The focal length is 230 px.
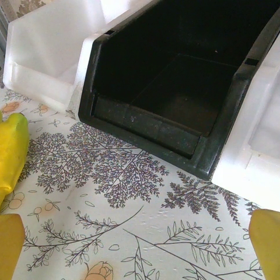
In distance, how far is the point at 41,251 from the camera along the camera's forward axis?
6.09 inches

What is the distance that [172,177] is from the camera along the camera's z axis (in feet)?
0.600

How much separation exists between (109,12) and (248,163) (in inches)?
11.08

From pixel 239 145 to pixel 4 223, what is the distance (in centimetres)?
12.5

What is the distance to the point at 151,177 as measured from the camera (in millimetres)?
185

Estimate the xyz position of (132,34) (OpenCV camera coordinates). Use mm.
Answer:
(-7, -94, 202)

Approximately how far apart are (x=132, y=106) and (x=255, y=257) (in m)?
0.128

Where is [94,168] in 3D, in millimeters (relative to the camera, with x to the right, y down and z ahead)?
(-40, 25, 196)

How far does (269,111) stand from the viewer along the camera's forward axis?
0.215 metres

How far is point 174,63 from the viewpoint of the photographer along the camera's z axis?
0.286 metres

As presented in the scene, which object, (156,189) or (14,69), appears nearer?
(156,189)

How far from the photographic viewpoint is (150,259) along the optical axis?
5.72 inches

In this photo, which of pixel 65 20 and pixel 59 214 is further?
pixel 65 20

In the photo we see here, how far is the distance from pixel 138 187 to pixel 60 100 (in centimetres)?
10.7

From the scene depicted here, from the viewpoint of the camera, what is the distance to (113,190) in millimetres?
180

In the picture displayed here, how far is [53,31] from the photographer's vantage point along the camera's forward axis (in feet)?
0.881

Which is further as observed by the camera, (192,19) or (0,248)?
(192,19)
